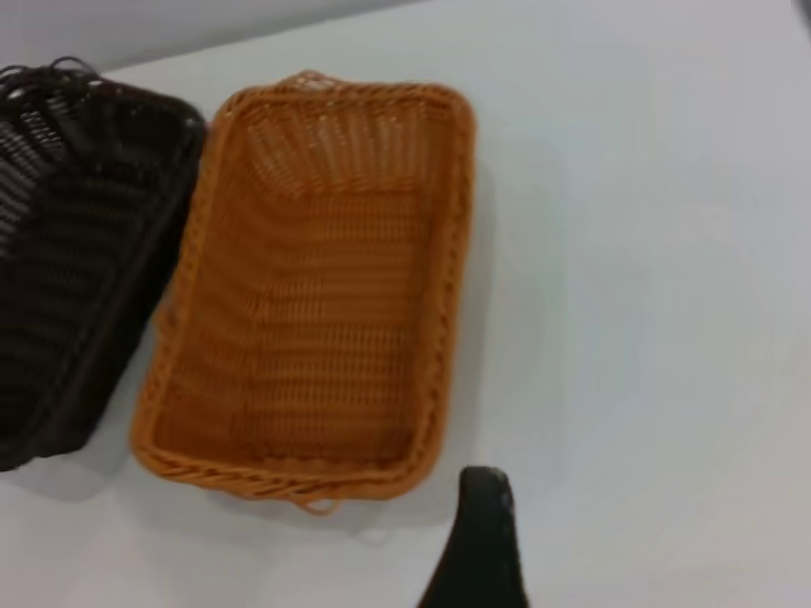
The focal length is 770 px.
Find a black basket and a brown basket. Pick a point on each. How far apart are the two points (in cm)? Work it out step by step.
Black basket: pixel (99, 155), depth ~ 69.7 cm
Brown basket: pixel (297, 385), depth ~ 56.8 cm
Difference across the image ~ 27.5 cm
Depth difference = 69.7 - 56.8 = 12.9 cm
Total distance = sqrt(difference across the image**2 + depth difference**2) = sqrt(27.5**2 + 12.9**2) = 30.4 cm
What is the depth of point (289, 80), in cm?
60.9
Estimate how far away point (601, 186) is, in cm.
58.8
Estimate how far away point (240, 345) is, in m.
0.575
